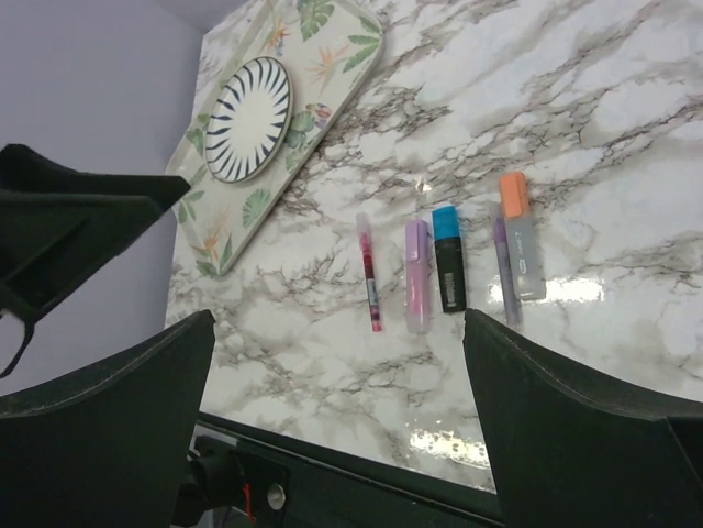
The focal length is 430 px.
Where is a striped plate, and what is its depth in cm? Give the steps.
Location: (249, 118)
Edge pixels: (229, 182), (270, 57)
Size in the image = √((270 − 229)² + (182 − 57)²) = 132 px
True size ≈ 20.0 cm
Depth = focal length × true size / size in the image = 430 × 20.0 / 132 = 65.2 cm
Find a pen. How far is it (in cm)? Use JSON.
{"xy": [363, 222], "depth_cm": 51.9}
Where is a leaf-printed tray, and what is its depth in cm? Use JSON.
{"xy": [325, 41], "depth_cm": 61.0}
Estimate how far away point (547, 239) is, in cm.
38.3
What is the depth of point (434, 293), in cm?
44.4
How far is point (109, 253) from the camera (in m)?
0.227
